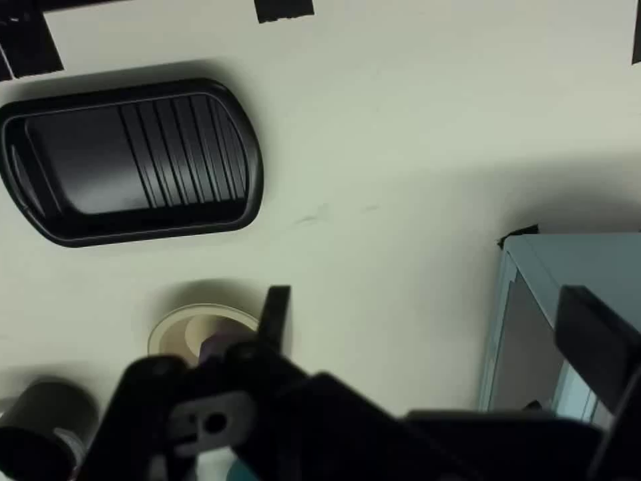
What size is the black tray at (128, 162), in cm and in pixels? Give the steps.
Real size ≈ 25.4 cm
Edge pixels: (3, 180), (259, 148)
Size in the image = √((259 − 3)² + (180 − 148)²) = 258 px
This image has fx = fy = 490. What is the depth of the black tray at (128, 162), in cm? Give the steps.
Depth = focal length × real size / size in the image = 490 × 25.4 / 258 = 48.2 cm
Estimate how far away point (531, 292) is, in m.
0.428
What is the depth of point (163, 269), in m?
0.567
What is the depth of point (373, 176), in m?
0.503
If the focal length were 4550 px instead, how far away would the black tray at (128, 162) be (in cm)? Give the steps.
Depth = focal length × real size / size in the image = 4550 × 25.4 / 258 = 447.9 cm
